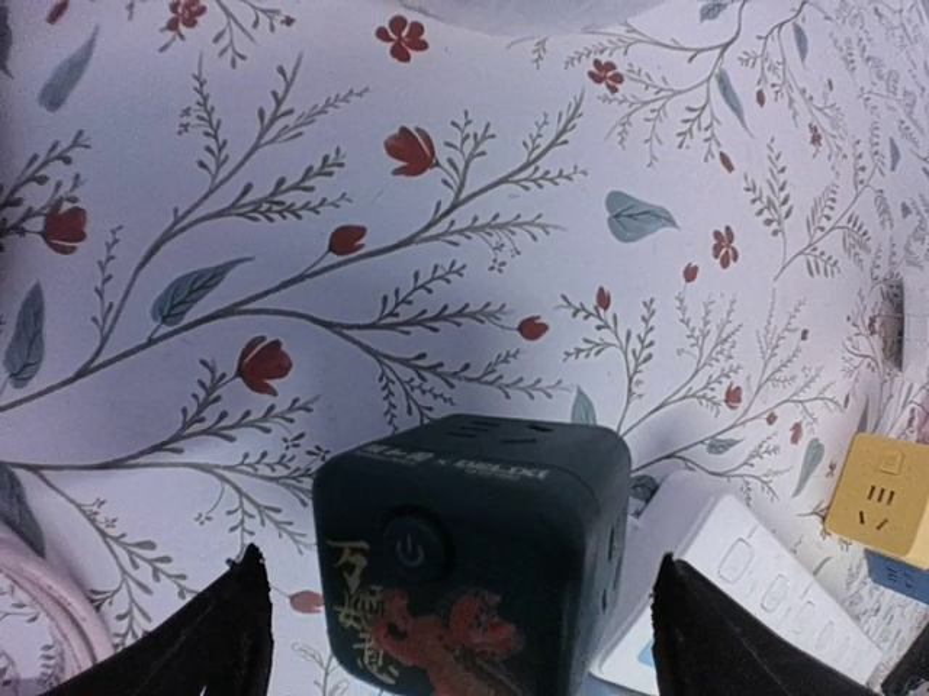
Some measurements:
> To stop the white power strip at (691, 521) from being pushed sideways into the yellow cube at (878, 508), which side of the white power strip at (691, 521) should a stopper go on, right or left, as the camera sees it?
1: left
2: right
2: right
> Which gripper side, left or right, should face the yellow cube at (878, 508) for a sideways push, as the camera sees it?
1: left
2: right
2: right
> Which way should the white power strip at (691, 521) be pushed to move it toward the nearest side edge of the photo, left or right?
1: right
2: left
1: right
